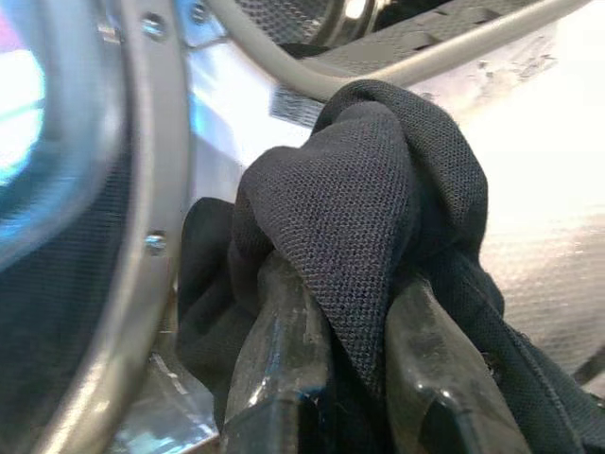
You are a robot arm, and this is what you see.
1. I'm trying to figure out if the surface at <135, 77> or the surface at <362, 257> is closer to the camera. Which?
the surface at <362, 257>
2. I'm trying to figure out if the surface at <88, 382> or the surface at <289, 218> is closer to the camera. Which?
the surface at <289, 218>
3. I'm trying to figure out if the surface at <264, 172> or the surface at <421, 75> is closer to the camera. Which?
the surface at <264, 172>
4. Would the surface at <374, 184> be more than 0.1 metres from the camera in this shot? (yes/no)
no
